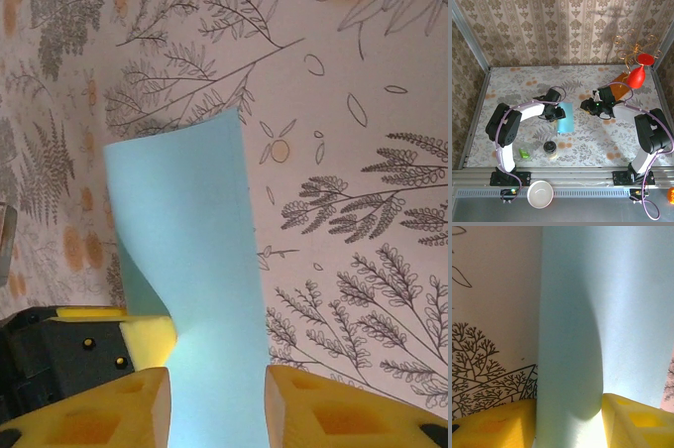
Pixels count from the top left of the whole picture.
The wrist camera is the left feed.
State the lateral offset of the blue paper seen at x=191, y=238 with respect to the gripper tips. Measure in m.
left: 0.012
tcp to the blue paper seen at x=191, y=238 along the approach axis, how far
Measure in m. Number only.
0.119
